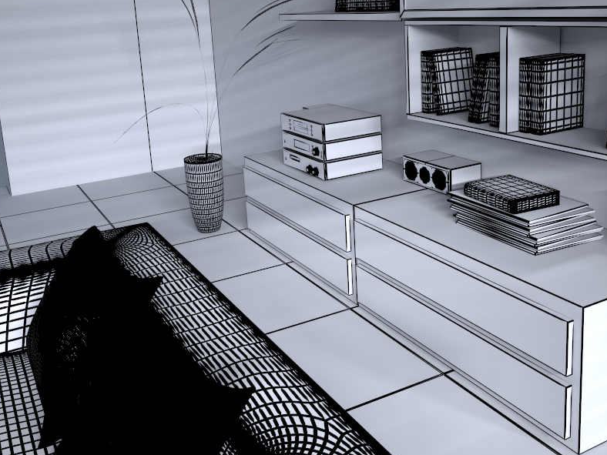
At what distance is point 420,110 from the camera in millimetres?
2828

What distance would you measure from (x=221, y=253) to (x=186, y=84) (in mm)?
2192

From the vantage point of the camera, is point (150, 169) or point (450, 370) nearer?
point (450, 370)

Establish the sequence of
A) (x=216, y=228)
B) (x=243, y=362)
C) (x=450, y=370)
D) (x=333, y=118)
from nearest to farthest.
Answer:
(x=243, y=362) → (x=450, y=370) → (x=333, y=118) → (x=216, y=228)

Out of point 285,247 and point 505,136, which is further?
point 285,247

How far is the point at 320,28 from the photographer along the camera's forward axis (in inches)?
151

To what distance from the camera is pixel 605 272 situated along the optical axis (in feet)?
6.84

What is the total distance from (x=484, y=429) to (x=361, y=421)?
37 cm

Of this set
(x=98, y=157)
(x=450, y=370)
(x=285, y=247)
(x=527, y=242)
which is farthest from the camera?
(x=98, y=157)

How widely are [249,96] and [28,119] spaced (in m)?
1.63

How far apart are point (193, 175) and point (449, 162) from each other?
4.95ft

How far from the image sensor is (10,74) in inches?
185

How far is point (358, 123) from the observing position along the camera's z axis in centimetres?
319

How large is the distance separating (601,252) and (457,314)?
501 millimetres

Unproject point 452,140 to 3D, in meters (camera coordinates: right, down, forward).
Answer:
(0.67, -0.39, 3.04)

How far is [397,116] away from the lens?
3364 mm

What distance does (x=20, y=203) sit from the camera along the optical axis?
15.6 ft

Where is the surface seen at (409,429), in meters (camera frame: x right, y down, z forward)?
(0.32, 0.61, 2.18)

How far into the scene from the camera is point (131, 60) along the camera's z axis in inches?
200

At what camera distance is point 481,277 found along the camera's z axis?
222 cm

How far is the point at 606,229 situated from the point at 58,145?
12.9 ft

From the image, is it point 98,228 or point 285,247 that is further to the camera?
point 98,228

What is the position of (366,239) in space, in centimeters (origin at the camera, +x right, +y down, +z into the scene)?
(25, 4, 276)
